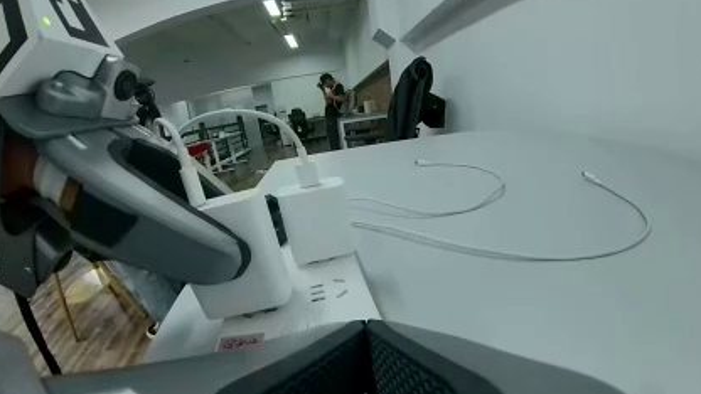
i wonder if the white rectangular charger block seen at (314, 214) is wider than 30 millimetres
a. Yes
b. No
a

